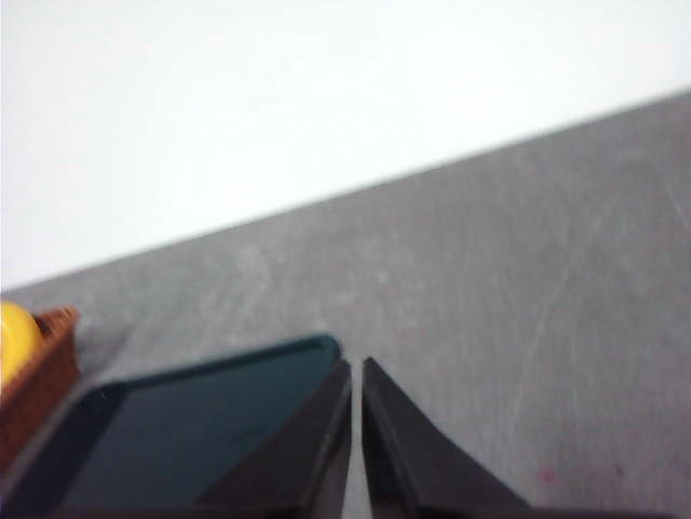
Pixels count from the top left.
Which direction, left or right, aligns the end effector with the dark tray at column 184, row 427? left
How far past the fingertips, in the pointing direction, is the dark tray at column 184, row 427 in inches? 8.5
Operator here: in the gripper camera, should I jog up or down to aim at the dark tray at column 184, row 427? down
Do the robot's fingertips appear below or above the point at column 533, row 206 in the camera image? below
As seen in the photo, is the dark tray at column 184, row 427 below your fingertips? yes
